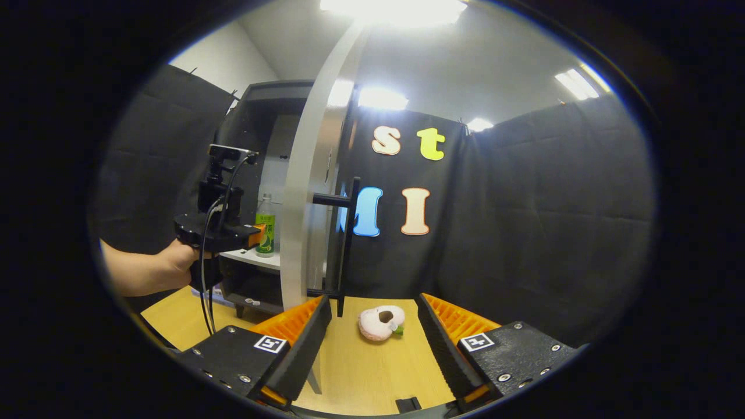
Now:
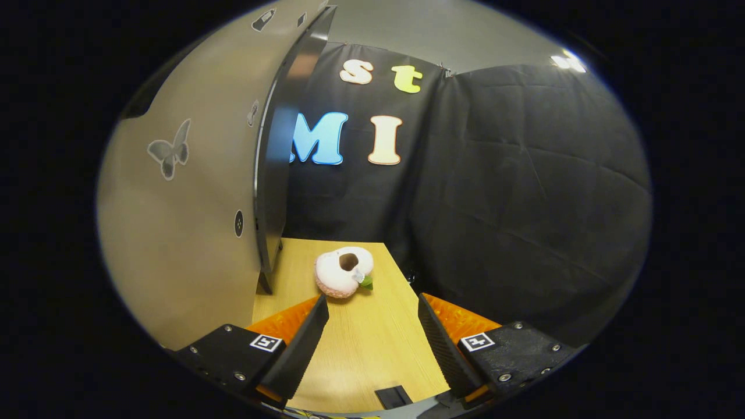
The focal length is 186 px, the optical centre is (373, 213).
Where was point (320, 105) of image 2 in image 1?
[358, 178]
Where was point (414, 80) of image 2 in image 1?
[438, 145]
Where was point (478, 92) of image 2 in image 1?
[495, 154]
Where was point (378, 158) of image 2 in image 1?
[409, 229]
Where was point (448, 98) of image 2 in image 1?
[469, 160]
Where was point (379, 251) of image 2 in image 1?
[410, 307]
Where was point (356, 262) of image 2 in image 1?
[391, 316]
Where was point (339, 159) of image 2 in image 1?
[376, 232]
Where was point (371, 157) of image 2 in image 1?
[404, 228]
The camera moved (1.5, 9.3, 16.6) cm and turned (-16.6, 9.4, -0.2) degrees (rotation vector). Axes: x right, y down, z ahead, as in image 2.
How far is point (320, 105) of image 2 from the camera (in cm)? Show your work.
In image 1: (358, 178)
Lens distortion: too large to triangulate
Estimated depth: about 71.6 cm
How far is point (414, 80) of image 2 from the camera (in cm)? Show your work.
In image 1: (438, 145)
Lens distortion: too large to triangulate
Estimated depth: about 83.9 cm
